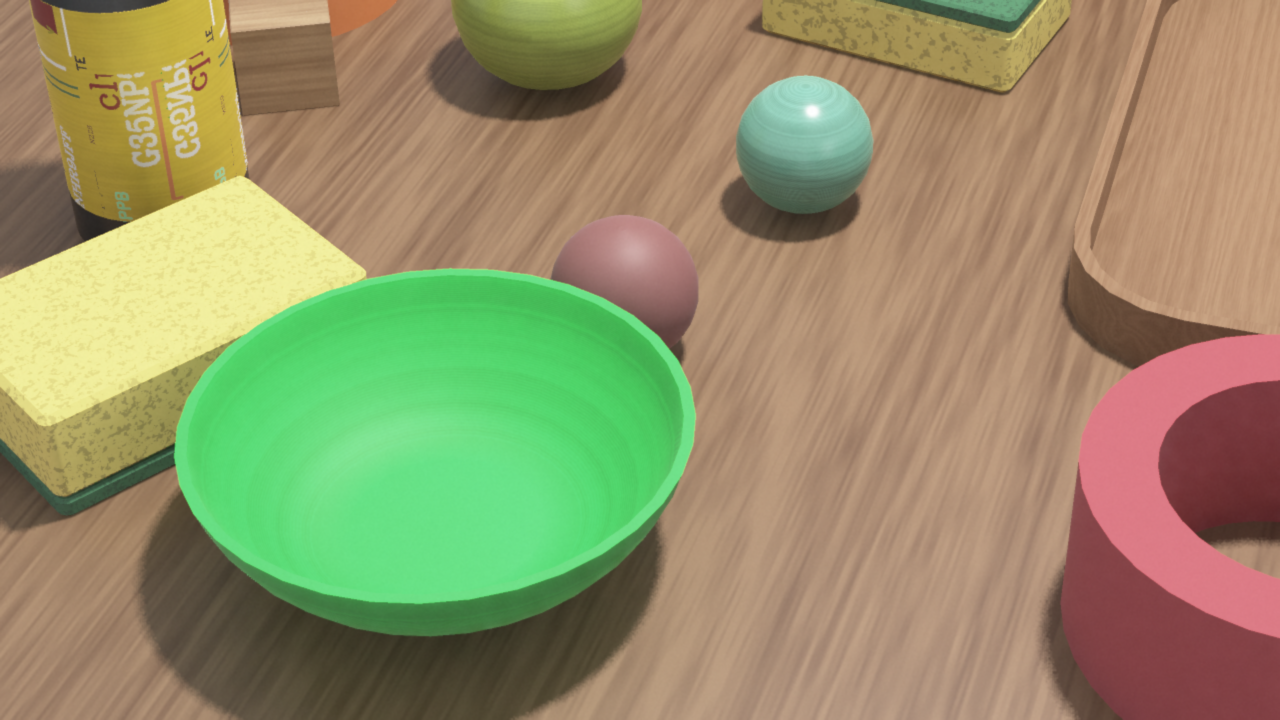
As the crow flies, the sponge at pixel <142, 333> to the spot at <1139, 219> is three hundred five millimetres.
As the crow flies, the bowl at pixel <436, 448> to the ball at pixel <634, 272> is seventy-three millimetres.
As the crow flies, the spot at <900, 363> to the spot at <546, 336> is one hundred six millimetres.
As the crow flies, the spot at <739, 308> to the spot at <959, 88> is one hundred forty-five millimetres.
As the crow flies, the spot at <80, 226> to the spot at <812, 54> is two hundred fifty-seven millimetres.
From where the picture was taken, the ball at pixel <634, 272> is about six hundred forty-three millimetres away.
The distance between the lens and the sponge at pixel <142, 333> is six hundred thirty-one millimetres.
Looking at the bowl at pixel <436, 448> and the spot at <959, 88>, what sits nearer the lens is the bowl at pixel <436, 448>.
